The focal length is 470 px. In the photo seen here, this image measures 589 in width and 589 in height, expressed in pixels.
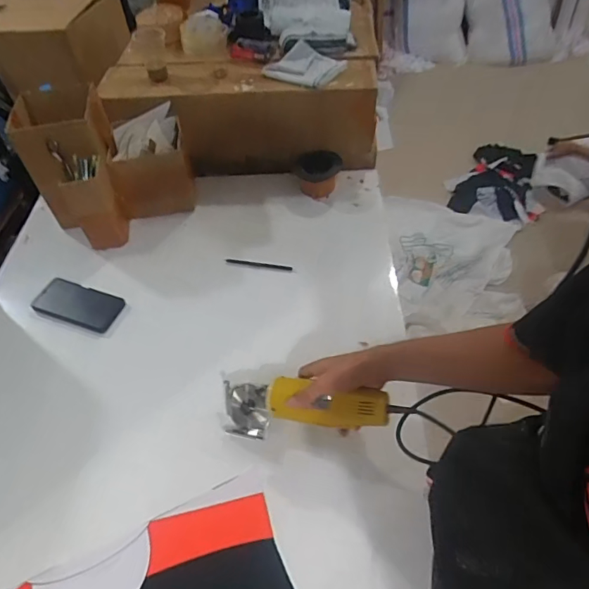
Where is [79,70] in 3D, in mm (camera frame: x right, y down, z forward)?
(-599, -623, 1294)

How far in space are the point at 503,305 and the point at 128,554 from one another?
5.269ft

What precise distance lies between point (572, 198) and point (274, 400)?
193.3 centimetres

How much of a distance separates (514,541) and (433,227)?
186.0 centimetres

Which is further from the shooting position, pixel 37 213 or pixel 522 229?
pixel 522 229

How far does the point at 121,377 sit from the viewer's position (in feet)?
2.569

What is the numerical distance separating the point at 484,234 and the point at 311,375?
159.3 cm

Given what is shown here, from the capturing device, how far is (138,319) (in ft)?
2.830

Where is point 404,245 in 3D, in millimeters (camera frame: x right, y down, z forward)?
(466, -206, 2012)

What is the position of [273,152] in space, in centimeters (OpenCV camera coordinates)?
(-4.9, -32.6, 108.2)

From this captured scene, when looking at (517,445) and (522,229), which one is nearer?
(517,445)

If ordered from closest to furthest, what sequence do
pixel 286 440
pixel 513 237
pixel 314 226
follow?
pixel 286 440
pixel 314 226
pixel 513 237

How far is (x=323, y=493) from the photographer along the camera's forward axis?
659mm

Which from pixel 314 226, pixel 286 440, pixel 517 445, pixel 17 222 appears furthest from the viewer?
pixel 17 222

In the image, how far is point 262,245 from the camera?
965 millimetres

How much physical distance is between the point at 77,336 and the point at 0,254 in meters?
0.564

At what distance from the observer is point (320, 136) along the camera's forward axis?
1.025 metres

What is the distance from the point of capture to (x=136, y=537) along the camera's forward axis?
62.5cm

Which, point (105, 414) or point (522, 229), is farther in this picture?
point (522, 229)

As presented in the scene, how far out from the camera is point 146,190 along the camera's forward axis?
0.973 meters

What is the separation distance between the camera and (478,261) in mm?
1929

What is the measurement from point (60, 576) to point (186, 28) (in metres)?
1.120

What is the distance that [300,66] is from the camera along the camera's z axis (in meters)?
1.045
